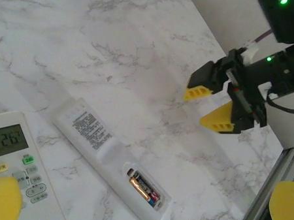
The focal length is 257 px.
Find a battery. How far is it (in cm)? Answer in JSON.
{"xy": [144, 185], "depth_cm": 31.6}
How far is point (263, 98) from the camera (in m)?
0.331
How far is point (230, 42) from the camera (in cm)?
72.6
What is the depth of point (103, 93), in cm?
36.5
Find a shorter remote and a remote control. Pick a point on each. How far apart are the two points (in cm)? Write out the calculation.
Shorter remote: pixel (33, 209), depth ≈ 23.4 cm
Remote control: pixel (106, 153), depth ≈ 30.5 cm
Difference across the image ≈ 7.0 cm
Depth difference = 30.5 - 23.4 = 7.1 cm
Distance = √(difference across the image² + depth difference²) = √(7.0² + 7.1²) = 10.0 cm
